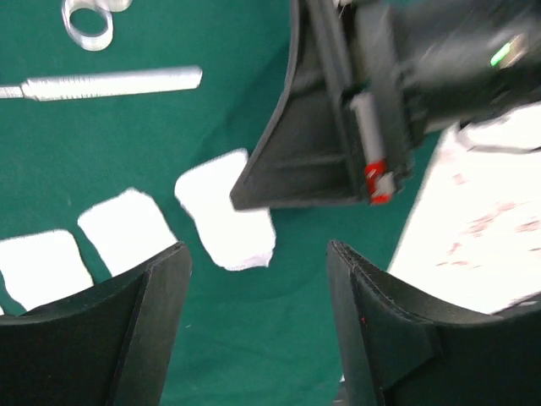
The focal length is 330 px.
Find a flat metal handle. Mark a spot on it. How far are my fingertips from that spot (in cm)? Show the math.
Where the fingertips would meet: at (257, 248), depth ≈ 14.9 cm
Flat metal handle: at (110, 82), depth ≈ 20.8 cm
Ahead = object depth - fingertip depth = 20.8 - 14.9 = 5.9 cm
Right of the fingertips ≈ -9.6 cm
Down from the fingertips ≈ -9.8 cm
Total distance = √(ahead² + right² + down²) = √(5.9² + (-9.6)² + (-9.8)²) = 14.9 cm
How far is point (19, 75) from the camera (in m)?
0.201
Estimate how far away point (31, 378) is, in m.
0.056
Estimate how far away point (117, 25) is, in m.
0.204
